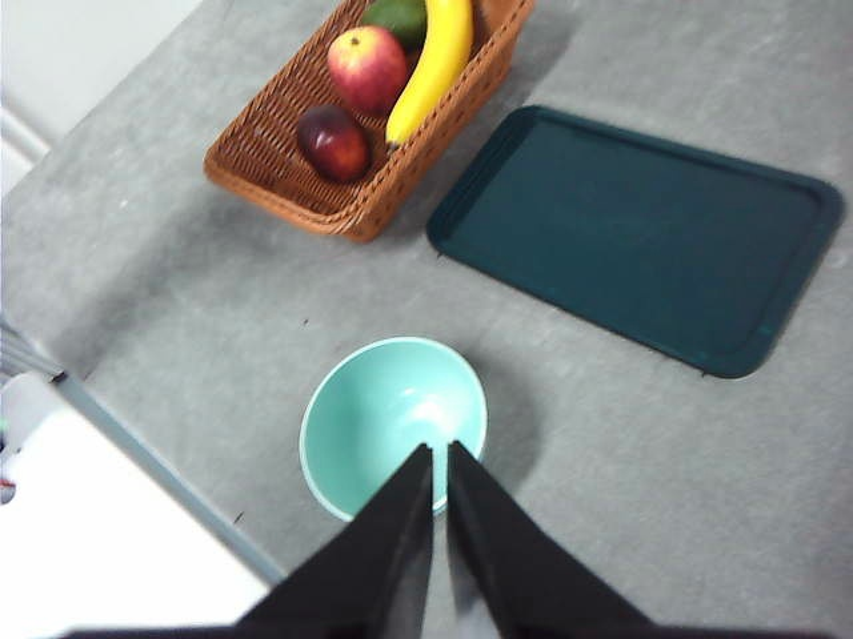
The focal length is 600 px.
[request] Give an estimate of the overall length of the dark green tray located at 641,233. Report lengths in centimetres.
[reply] 26.5 centimetres end to end.
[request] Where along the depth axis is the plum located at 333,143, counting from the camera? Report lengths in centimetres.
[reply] About 49.9 centimetres from the camera.
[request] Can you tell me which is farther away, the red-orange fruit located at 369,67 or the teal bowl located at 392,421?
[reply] The red-orange fruit lies farther out.
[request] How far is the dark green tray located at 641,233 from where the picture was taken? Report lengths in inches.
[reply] The dark green tray located at 641,233 sits about 17.0 inches away.
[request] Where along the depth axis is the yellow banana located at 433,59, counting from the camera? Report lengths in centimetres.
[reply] Its depth is about 51.4 centimetres.
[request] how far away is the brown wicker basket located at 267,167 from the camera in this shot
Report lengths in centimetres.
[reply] That's 56.4 centimetres.
